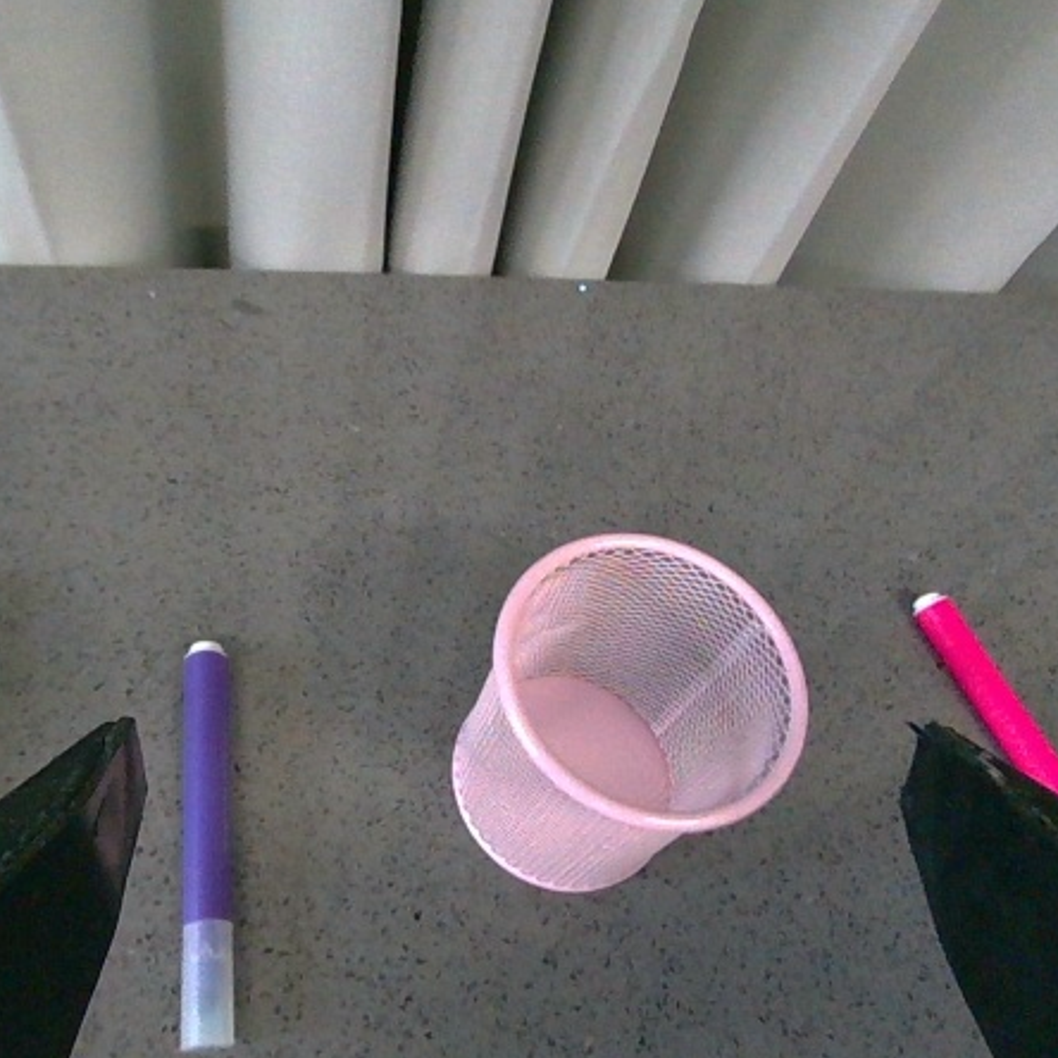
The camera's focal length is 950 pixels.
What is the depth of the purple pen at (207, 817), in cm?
30.7
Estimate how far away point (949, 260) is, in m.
0.548
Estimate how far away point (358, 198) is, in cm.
44.8
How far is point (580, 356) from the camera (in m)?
0.475
